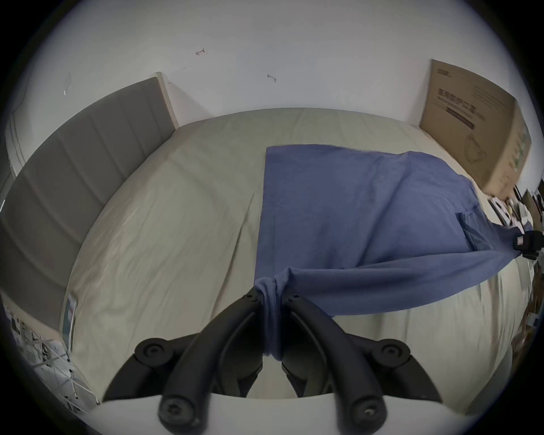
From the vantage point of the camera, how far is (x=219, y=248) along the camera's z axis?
223 millimetres

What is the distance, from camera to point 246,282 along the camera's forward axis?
18.9 centimetres

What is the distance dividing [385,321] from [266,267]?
0.551 ft

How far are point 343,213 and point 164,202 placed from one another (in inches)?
13.93

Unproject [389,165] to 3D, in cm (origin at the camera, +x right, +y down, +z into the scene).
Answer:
(26.7, -12.1, 29.1)

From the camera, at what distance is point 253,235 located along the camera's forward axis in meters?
0.232

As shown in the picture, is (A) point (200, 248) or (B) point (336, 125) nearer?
(A) point (200, 248)

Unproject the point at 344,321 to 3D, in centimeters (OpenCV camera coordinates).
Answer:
(8.2, 11.6, 14.6)

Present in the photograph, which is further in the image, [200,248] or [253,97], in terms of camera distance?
[253,97]

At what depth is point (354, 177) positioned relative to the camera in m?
0.275

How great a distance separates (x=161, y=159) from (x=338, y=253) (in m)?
0.618

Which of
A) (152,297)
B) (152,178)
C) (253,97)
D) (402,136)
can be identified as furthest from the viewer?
(253,97)

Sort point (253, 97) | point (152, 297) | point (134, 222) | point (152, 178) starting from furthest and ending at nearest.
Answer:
point (253, 97)
point (152, 178)
point (134, 222)
point (152, 297)

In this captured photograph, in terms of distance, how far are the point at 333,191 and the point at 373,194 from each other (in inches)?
2.87

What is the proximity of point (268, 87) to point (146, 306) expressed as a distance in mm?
920

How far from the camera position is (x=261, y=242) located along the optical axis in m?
0.220

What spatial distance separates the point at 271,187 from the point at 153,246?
0.792 feet

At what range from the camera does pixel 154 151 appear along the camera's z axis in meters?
0.592

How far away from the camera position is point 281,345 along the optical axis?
8.1 centimetres

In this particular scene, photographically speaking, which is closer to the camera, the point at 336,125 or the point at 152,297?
the point at 152,297

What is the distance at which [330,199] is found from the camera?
24.9cm

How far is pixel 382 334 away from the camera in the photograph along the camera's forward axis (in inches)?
4.98

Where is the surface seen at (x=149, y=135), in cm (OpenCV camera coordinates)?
(-57.4, -38.6, 54.4)
